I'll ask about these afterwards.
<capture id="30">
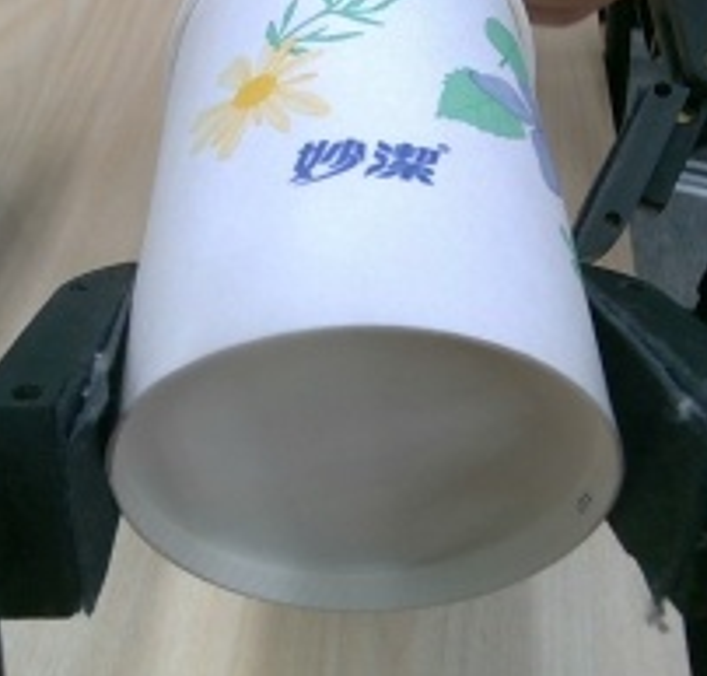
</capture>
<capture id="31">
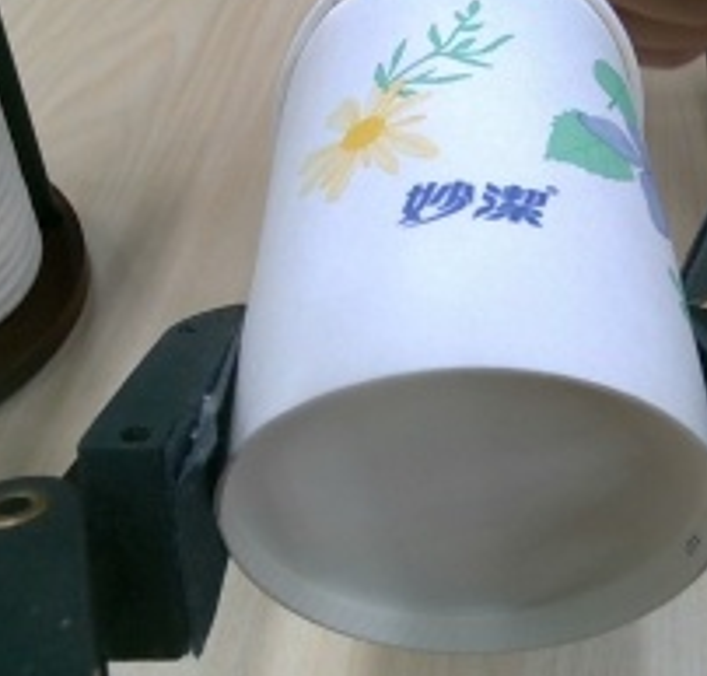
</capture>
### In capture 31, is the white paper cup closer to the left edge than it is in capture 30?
no

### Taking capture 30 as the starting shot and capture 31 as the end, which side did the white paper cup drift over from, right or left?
left

